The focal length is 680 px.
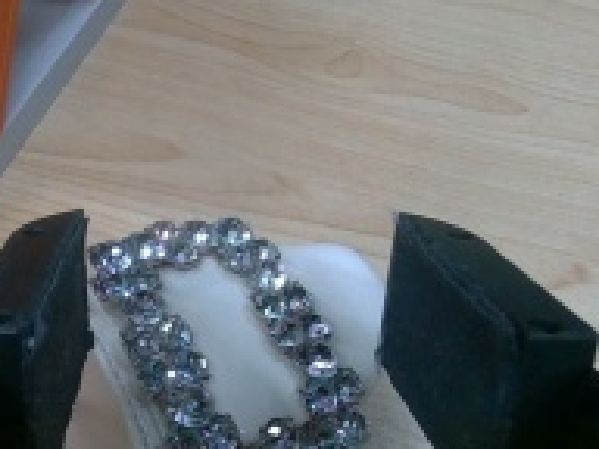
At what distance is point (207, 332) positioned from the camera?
0.412 ft

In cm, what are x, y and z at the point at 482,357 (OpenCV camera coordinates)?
(2.0, 1.5, 8.1)

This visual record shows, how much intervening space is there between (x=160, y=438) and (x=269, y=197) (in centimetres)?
10.0

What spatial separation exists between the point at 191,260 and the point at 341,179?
0.081m

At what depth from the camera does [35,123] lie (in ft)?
0.669

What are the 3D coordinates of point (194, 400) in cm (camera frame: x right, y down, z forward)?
(-1.8, 3.0, 11.4)

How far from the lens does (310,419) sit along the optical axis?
0.406ft

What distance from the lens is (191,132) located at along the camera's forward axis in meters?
0.211

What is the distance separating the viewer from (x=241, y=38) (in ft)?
0.788

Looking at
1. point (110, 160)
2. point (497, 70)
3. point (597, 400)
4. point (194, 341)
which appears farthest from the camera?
point (497, 70)

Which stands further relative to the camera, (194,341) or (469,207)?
(469,207)

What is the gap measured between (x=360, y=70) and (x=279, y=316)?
0.415 ft

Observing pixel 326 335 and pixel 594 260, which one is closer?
pixel 326 335

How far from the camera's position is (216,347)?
0.124 meters

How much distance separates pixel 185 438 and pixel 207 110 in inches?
5.09

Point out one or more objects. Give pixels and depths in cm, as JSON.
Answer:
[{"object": "rhinestone buckle", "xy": [229, 332], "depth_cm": 12.8}]

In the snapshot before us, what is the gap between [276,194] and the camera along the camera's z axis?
200 mm

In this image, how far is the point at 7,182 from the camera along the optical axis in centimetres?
19.0
